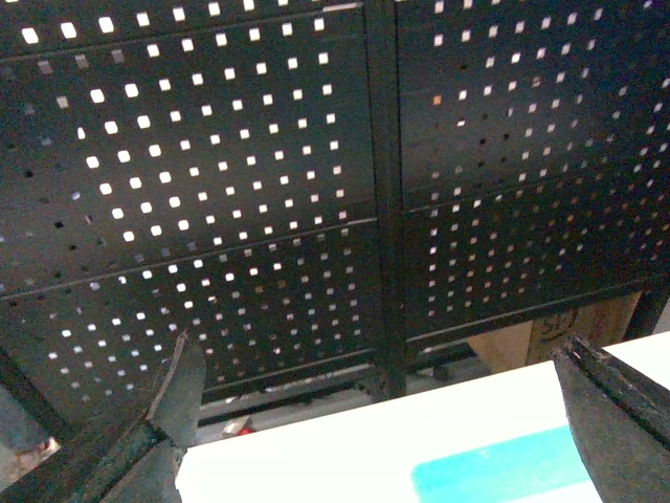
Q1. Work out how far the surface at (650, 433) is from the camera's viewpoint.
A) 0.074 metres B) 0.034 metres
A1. A

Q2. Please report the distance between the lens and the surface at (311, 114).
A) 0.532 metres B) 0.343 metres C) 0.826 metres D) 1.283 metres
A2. A

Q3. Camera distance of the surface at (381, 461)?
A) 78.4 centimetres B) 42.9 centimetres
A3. B

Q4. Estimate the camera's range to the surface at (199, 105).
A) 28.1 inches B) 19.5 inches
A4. B

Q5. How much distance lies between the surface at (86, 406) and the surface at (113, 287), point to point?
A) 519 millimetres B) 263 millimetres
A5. B

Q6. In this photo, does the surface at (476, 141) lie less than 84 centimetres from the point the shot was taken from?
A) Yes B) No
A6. A

